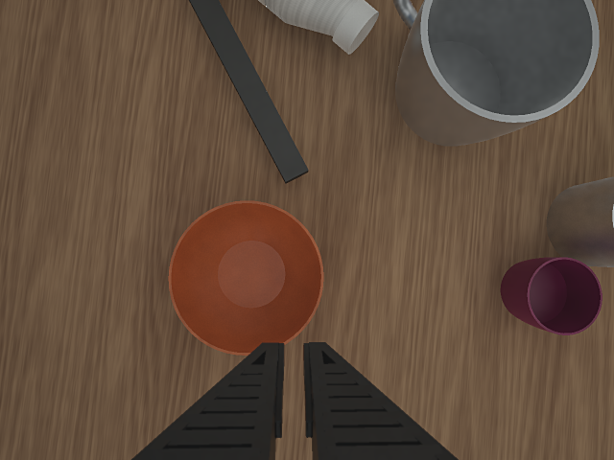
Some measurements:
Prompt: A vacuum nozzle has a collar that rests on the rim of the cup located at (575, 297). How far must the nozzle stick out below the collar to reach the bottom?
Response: Roughly 0.028m.

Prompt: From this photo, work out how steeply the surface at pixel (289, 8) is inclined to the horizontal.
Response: Roughly 71°.

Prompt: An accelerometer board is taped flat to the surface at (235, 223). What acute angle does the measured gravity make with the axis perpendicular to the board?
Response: Roughly 51°.

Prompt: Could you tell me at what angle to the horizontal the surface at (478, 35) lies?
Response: Roughly 80°.

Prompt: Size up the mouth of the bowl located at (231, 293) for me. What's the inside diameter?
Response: Roughly 0.086m.

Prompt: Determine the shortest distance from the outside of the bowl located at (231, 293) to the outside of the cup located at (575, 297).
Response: Roughly 0.123m.

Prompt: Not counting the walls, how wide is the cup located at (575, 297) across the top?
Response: Roughly 0.044m.

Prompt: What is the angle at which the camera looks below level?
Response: Roughly 86°.

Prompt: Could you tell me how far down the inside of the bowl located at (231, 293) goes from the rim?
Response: Roughly 0.034m.

